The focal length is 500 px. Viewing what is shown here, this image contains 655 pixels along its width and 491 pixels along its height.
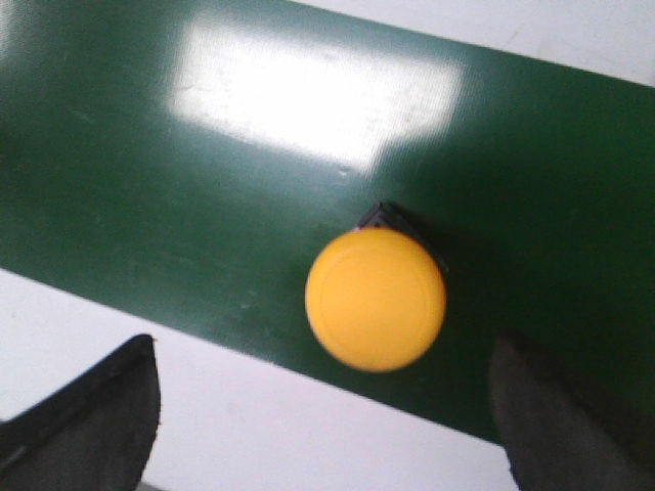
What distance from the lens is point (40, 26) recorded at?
0.752 feet

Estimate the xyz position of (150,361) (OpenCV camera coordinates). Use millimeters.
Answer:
(-37, 27, 108)

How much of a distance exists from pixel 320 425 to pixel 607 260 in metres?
0.183

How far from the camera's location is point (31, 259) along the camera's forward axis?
24.2cm

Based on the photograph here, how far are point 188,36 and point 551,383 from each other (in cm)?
19.1

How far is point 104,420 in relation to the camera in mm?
89

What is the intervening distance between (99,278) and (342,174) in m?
0.124

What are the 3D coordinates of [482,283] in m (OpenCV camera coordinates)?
(0.063, 0.020, 0.202)

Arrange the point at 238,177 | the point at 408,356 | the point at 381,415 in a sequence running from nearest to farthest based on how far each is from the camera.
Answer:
the point at 408,356 < the point at 238,177 < the point at 381,415

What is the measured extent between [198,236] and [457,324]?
0.117 m

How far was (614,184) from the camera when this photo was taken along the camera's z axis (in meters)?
0.189

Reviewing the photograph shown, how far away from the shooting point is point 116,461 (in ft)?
0.307

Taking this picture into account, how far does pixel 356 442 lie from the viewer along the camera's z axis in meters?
0.295

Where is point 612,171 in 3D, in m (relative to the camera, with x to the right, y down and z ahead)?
(0.107, -0.023, 0.189)

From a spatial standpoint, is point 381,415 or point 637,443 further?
point 381,415

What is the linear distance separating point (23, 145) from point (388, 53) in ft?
0.564

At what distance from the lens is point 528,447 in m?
0.099

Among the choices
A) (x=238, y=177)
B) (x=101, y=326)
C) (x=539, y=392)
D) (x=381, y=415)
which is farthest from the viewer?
(x=101, y=326)

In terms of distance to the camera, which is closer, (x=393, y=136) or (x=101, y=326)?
(x=393, y=136)

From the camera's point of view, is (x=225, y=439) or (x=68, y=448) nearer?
(x=68, y=448)

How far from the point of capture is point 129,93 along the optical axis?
8.75 inches

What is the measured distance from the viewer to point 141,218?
0.746 ft
